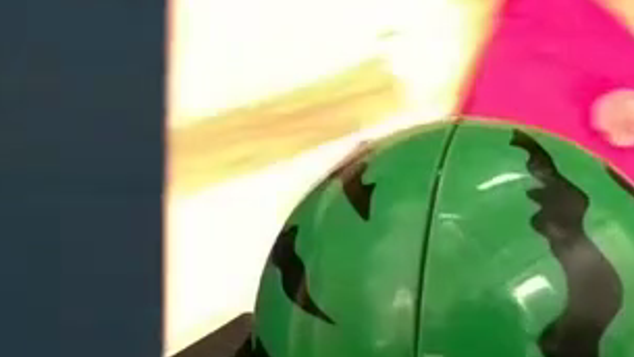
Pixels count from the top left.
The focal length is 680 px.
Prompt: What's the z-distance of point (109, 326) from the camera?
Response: 9.0 in.

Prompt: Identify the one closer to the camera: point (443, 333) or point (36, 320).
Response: Point (443, 333).

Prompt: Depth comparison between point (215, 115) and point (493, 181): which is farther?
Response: Point (215, 115).

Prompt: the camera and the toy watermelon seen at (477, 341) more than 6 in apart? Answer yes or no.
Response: No.

